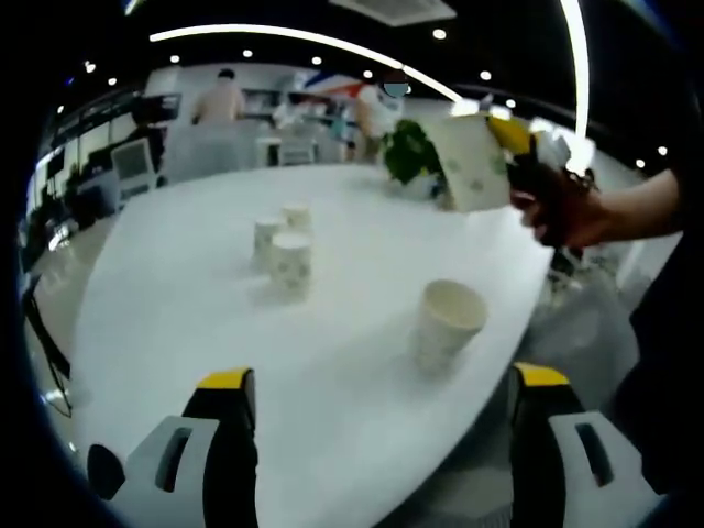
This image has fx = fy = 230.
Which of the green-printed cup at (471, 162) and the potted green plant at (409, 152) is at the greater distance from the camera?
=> the potted green plant
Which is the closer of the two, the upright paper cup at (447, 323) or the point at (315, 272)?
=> the upright paper cup at (447, 323)
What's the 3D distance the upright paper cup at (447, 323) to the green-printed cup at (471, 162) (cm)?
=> approx. 14.0 centimetres
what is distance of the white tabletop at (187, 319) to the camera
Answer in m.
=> approx. 0.233 metres
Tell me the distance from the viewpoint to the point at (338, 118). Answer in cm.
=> approx. 420.2 centimetres
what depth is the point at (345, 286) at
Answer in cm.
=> approx. 35.9 centimetres
